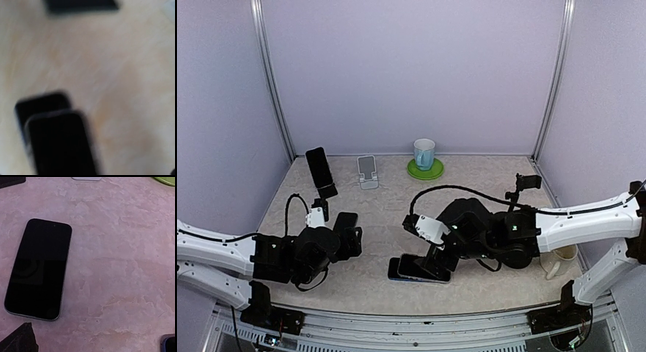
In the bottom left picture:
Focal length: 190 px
**Question:** In the direction the fingers point, how far is the lone phone at pixel <39, 267> ahead of the jaws (cm)? Use a full sentence.
**Answer:** For the fingertips to be even with the lone phone at pixel <39, 267>, the arm must advance 13.3cm.

**Question:** Right or left: which way to slide the gripper toward the lone phone at pixel <39, 267>? Use a full sentence.
**Answer:** Relative to the gripper, the lone phone at pixel <39, 267> is on the left.

